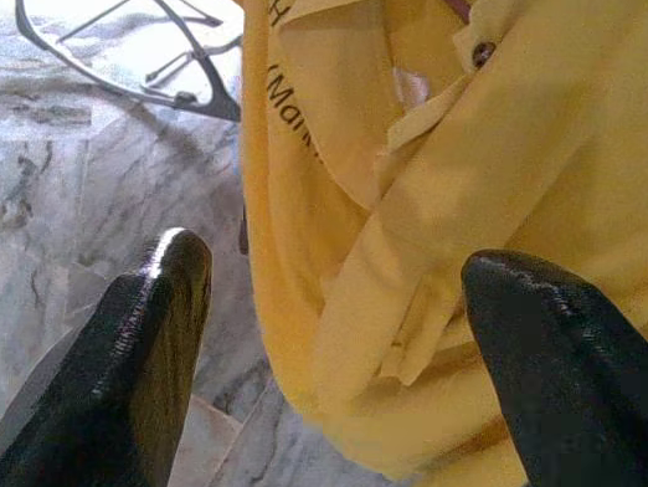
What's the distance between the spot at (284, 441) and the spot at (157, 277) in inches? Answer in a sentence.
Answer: The direct distance between the spot at (284, 441) and the spot at (157, 277) works out to 28.1 inches.
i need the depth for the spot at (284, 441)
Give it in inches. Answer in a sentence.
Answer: Looking through the camera, the spot at (284, 441) is about 28.8 inches away.
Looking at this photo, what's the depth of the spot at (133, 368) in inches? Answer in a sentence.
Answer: Measured from the camera, the spot at (133, 368) is 2.4 inches away.
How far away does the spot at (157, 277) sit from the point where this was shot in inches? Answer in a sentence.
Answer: Relative to the camera, the spot at (157, 277) sits at a depth of 3.0 inches.
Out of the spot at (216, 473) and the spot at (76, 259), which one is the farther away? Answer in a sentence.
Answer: Between the spot at (216, 473) and the spot at (76, 259), the greater distance from the camera belongs to the spot at (76, 259).
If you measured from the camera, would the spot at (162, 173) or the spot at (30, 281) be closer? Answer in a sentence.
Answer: Of the spot at (162, 173) and the spot at (30, 281), the shallower in depth is the spot at (30, 281).
